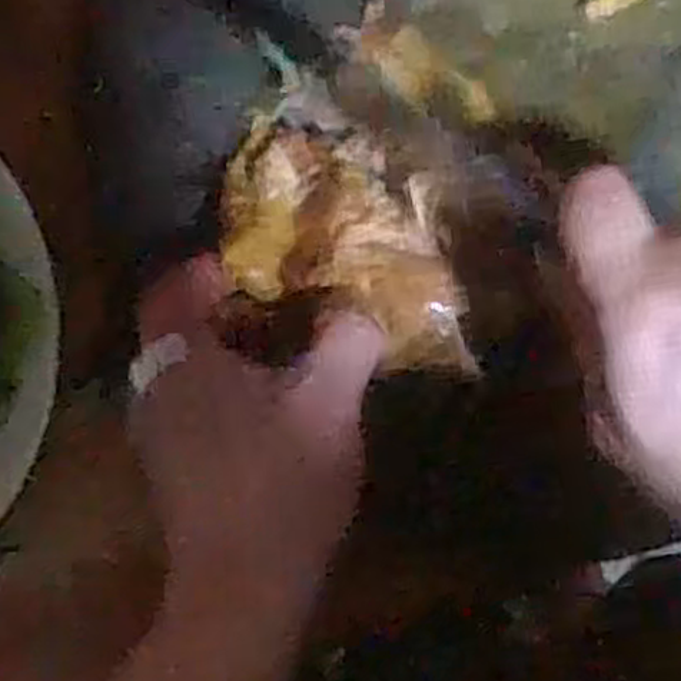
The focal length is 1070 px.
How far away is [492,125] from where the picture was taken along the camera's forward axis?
434 mm

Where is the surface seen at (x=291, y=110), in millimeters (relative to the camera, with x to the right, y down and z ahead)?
(-20, -94, 433)

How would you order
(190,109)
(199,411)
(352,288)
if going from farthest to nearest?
(190,109) → (352,288) → (199,411)

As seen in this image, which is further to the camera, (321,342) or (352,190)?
(352,190)

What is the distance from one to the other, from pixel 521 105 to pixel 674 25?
0.074 m

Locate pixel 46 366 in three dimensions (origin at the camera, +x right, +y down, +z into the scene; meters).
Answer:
(-0.122, 0.010, 0.454)

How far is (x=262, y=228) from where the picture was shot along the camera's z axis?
407 millimetres

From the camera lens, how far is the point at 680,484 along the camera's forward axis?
0.282 metres

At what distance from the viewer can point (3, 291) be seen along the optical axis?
0.445 m

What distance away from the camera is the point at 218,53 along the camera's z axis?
440 mm

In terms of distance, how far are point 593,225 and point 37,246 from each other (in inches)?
9.71

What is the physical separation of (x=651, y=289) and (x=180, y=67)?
0.242 metres

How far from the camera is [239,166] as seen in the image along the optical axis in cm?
42.7

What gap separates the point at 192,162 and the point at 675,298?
0.754 ft

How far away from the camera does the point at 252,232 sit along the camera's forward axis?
0.406 meters

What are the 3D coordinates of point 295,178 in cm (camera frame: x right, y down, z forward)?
(-1.8, -6.4, 41.6)

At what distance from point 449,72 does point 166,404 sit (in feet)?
0.610

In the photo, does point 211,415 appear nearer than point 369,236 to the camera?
Yes

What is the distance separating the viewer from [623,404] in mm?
288

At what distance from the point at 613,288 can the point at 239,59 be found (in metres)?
0.214

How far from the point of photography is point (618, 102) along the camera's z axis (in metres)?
0.432

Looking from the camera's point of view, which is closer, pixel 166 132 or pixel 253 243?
pixel 253 243

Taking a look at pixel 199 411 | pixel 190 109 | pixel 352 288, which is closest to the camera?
pixel 199 411
